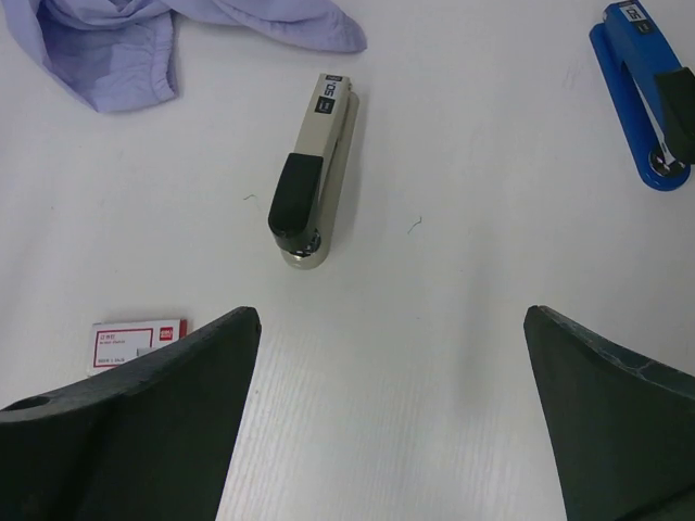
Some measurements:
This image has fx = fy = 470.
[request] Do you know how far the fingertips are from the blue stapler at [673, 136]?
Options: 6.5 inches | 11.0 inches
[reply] 11.0 inches
